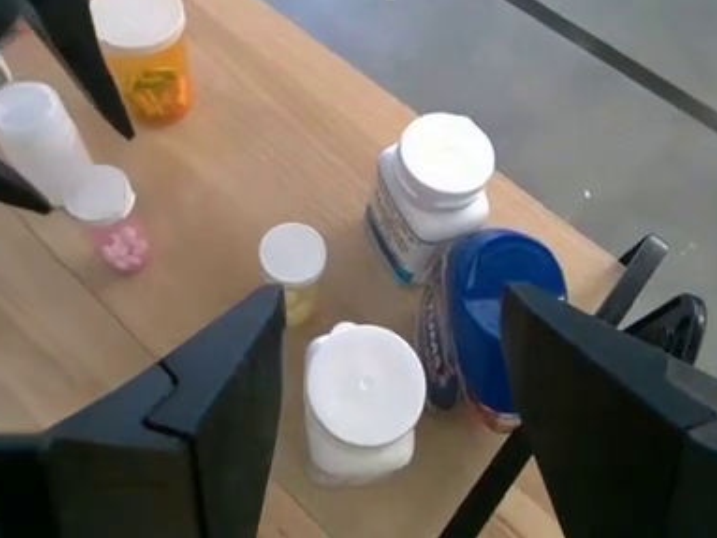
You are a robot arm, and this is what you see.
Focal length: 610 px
Which of the small yellowish white-capped bottle near 292,263 or the orange bottle near 141,47 leaves more empty space between itself and the top of the image?
(a) the orange bottle
(b) the small yellowish white-capped bottle
b
If rows were numbered upward starting from the bottom edge, which of the small yellowish white-capped bottle near 292,263 or the white bottle near 362,402 would be in a higher-numbered row?
(a) the small yellowish white-capped bottle
(b) the white bottle
a
If the orange bottle near 141,47 were moved slightly leftward in the frame, would it get farther from the white bottle near 362,402 in the image?
(a) yes
(b) no
a
With the photo rotated by one half turn, is the orange bottle near 141,47 to the left or right of the white bottle near 362,402?
(a) left
(b) right
b
